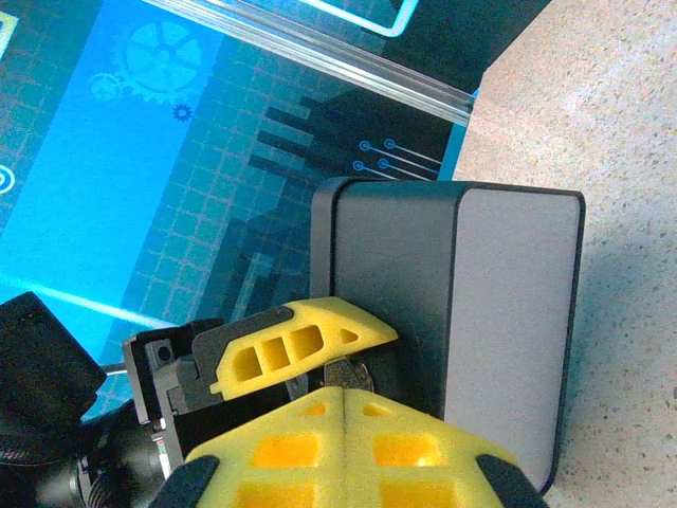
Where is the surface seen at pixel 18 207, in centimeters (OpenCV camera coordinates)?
(-48.3, -7.6, 61.5)

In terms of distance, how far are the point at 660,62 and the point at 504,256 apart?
9.08 inches

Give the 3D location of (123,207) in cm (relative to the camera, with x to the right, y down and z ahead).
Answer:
(-33.7, -7.8, 64.0)

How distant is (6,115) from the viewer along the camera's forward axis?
62.3 centimetres

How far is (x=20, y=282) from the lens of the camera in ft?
1.994

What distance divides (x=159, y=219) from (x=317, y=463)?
653mm

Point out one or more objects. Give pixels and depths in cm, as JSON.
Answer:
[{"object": "box", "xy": [508, 318], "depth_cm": 15.4}]

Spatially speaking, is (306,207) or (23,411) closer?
(23,411)

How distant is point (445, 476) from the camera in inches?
2.31

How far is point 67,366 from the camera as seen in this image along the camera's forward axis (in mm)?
194

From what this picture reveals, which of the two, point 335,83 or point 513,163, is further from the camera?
point 335,83

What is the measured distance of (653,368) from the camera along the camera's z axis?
0.663ft

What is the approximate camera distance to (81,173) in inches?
24.98

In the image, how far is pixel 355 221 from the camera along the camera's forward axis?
0.173 m

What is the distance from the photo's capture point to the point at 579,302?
0.878ft

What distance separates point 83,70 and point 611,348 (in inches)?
30.61

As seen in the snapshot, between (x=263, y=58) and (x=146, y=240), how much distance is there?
0.355 m

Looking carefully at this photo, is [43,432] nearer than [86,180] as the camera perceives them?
Yes
